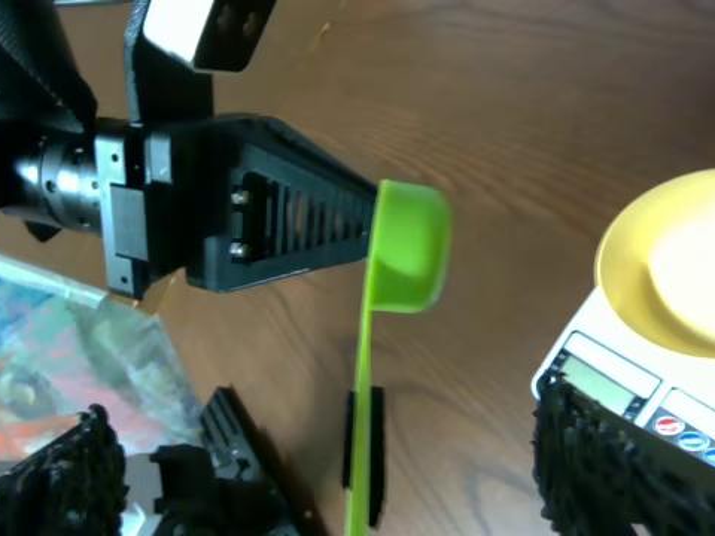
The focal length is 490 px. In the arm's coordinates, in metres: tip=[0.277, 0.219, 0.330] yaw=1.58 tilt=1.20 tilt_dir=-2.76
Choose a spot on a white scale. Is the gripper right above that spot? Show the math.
White scale: pixel (709, 402)
Going straight down, the gripper lands at: (374, 463)
Gap right in the picture ≈ 0.049 m
Gap up in the picture ≈ 0.081 m
Picture right, in the arm's axes = (cos(yaw), sin(yaw)) = (cos(1.58), sin(1.58)) = (-0.009, 1.000)
Picture up, in the arm's axes = (-sin(yaw), cos(yaw)) = (-1.000, -0.009)
Move = gap right · picture right + gap up · picture up = 0.049 · (-0.009, 1.000) + 0.081 · (-1.000, -0.009) = (-0.081, 0.048) m
New position = tip + move = (0.277, 0.219) + (-0.081, 0.048) = (0.196, 0.267) m
Distance to move = √((-0.081)² + 0.048²) = 0.094 m
Lined up (within 0.02 m)? 0.094 ≥ 0.02, so no
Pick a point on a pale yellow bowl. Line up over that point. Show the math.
Pale yellow bowl: pixel (693, 258)
Going straight down, the gripper lands at: (374, 463)
Gap right in the picture ≈ 0.078 m
Gap up in the picture ≈ 0.163 m
Picture right, in the arm's axes = (cos(yaw), sin(yaw)) = (cos(1.58), sin(1.58)) = (-0.009, 1.000)
Picture up, in the arm's axes = (-sin(yaw), cos(yaw)) = (-1.000, -0.009)
Move = gap right · picture right + gap up · picture up = 0.078 · (-0.009, 1.000) + 0.163 · (-1.000, -0.009) = (-0.164, 0.077) m
New position = tip + move = (0.277, 0.219) + (-0.164, 0.077) = (0.113, 0.296) m
Distance to move = √((-0.164)² + 0.077²) = 0.181 m
Lined up before the move (within 0.02 m)? 0.181 ≥ 0.02, so no
